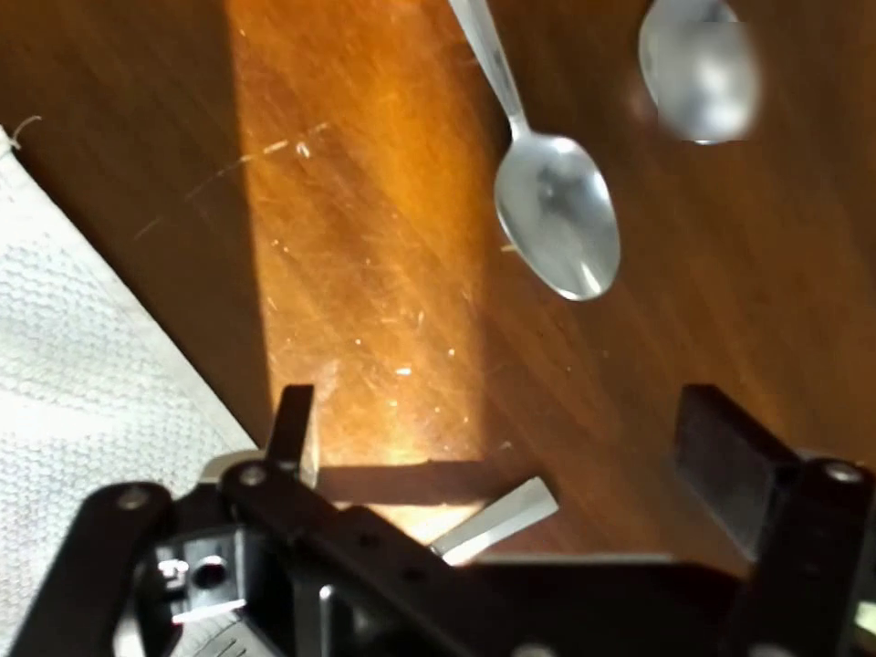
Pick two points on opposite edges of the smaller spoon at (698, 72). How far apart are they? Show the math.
Physical span ≈ 3.3 cm
Edge pixels: (641, 72), (759, 72)
Span in pixels = 759 − 641 = 118 px
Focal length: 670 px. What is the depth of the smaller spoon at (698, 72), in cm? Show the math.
Distance from the camera = focal length × physical span / span in pixels = 670 × 3.3 / 118 = 18.7 cm
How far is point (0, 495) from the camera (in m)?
0.256
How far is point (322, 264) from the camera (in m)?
0.227
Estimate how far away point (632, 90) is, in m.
0.207
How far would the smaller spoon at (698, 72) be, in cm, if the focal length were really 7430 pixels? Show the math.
Distance from the camera = focal length × physical span / span in pixels = 7430 × 3.3 / 118 = 207.8 cm
